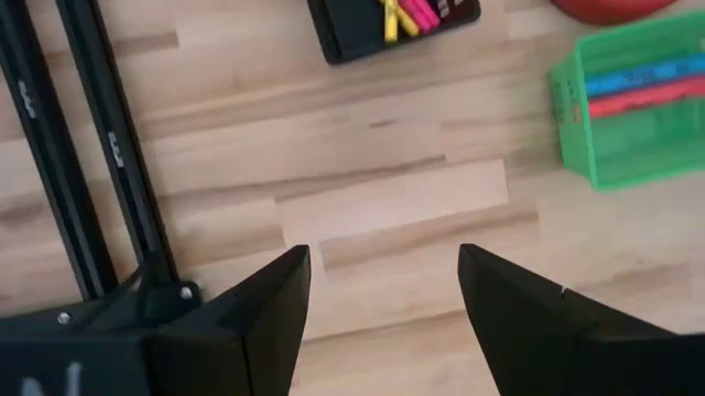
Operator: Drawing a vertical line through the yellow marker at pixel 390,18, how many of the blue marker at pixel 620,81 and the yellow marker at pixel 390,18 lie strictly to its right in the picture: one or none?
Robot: one
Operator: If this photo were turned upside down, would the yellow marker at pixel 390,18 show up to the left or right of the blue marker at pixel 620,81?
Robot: right
